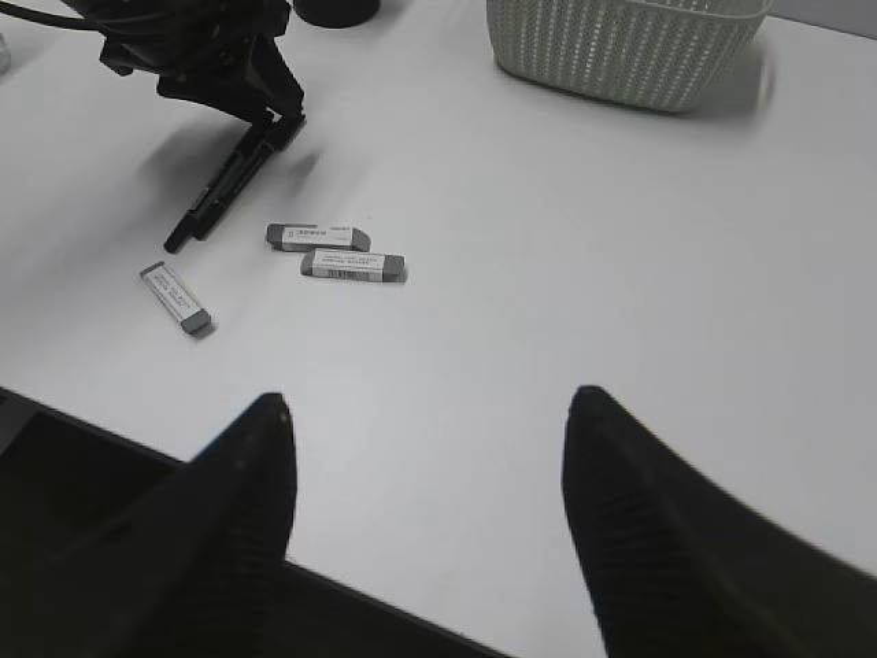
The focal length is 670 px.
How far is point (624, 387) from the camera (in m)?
0.374
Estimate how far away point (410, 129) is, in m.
0.493
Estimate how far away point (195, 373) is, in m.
0.370
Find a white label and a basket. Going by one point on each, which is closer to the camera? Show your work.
White label: at (351, 266), depth ≈ 40.3 cm
Basket: at (647, 54), depth ≈ 47.4 cm
Depths: 40.3 < 47.4
Closer: white label
